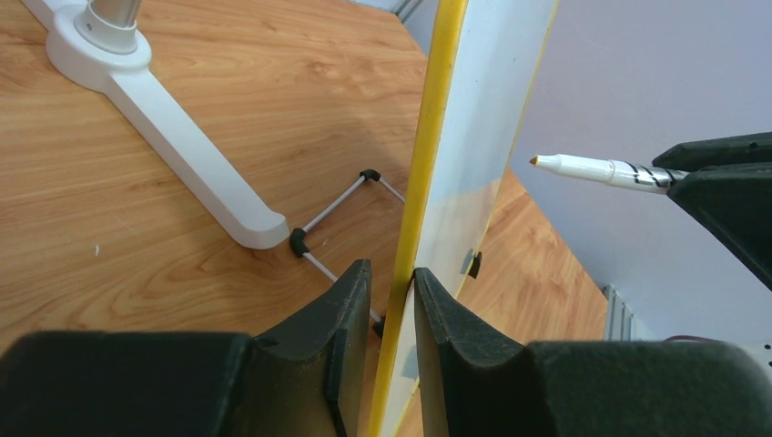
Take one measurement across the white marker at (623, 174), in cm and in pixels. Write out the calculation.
Physical size ≈ 5.5 cm
Edges: (531, 159), (674, 183)
Size in pixels = √((674 - 531)² + (183 - 159)²) = 145 px
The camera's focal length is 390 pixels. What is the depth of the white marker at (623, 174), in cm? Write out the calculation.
Depth = focal length × physical size / size in pixels = 390 × 5.5 / 145 = 14.8 cm
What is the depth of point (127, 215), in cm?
24.4
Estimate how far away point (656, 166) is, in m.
0.155
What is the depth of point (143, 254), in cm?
23.9
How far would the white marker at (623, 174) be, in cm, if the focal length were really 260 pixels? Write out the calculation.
Depth = focal length × physical size / size in pixels = 260 × 5.5 / 145 = 9.9 cm
